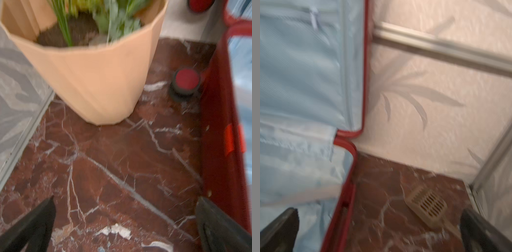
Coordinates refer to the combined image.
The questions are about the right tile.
> How far does the arm still need to advance before the fingertips are even with the tan slotted scoop at <427, 205>?
24.4 cm
> Figure out whether the tan slotted scoop at <427, 205> lies left or right of the hand.
Right
